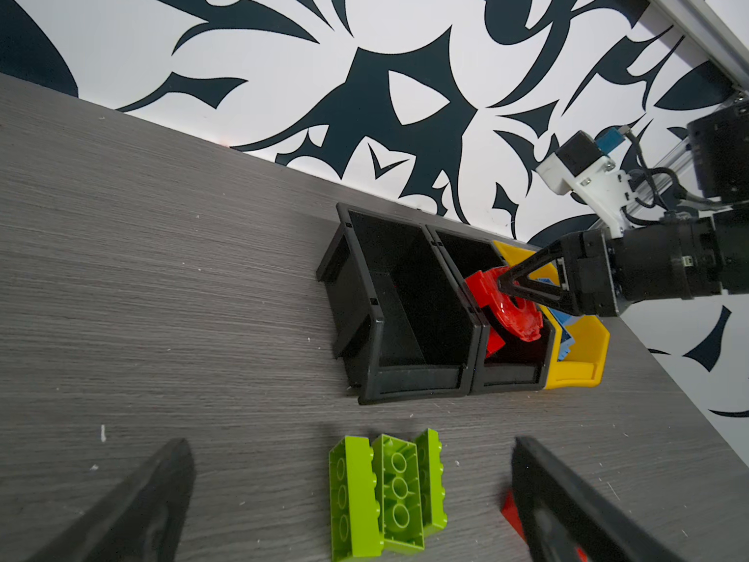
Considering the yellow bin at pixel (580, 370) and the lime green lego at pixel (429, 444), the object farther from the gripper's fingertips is the yellow bin.
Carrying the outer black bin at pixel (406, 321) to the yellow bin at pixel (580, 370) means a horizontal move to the right in the frame.
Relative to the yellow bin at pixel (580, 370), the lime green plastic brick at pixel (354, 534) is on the left in the image.
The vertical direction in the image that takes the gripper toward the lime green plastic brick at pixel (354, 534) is down.
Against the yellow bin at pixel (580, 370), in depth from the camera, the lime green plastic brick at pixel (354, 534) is closer.
